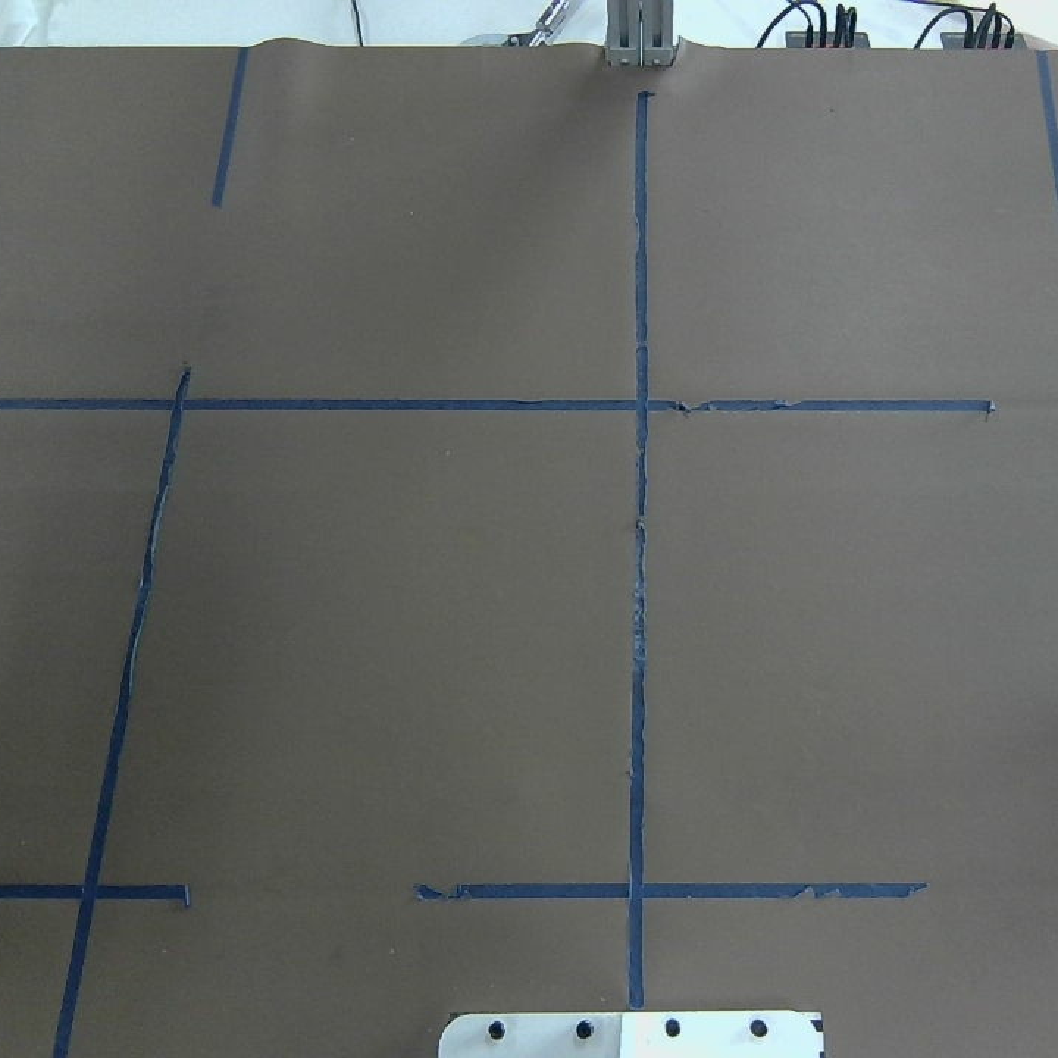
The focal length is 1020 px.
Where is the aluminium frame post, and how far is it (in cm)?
(637, 33), 98.9 cm
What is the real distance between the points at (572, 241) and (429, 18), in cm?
44.7
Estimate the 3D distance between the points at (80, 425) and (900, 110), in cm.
82.4
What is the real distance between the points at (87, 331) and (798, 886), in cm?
78.5
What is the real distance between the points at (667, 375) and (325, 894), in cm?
50.5
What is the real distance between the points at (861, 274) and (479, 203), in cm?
36.9
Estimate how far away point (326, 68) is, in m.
1.026
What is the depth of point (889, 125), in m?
1.012
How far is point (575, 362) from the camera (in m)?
0.914
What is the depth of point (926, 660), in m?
0.821
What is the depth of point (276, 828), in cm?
76.9
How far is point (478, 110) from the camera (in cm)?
101.7
